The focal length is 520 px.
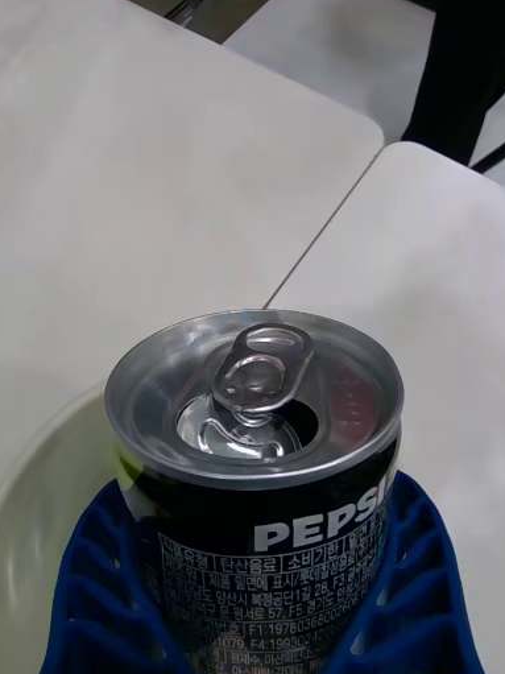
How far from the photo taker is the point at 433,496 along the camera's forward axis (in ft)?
1.51

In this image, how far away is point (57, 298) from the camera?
532mm

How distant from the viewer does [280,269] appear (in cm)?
54.9

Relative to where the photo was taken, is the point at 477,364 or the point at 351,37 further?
the point at 351,37

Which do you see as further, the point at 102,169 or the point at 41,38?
the point at 41,38

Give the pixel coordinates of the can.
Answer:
(256, 464)

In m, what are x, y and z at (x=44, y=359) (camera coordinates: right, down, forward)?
(-0.201, 0.021, 0.507)

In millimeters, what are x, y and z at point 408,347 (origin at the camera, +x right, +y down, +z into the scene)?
(156, 10, 516)

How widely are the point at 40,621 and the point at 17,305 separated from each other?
1.101 ft

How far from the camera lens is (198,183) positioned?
1.945 ft

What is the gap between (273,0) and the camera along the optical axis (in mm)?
1882

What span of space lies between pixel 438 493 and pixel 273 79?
1.758ft

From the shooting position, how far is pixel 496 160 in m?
1.29

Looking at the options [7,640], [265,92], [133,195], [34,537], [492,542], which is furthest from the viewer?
[265,92]

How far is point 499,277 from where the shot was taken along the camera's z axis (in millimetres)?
550

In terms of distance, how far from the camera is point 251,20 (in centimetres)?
183.2

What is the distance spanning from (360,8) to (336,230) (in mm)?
1733

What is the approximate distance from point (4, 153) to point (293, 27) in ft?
5.18
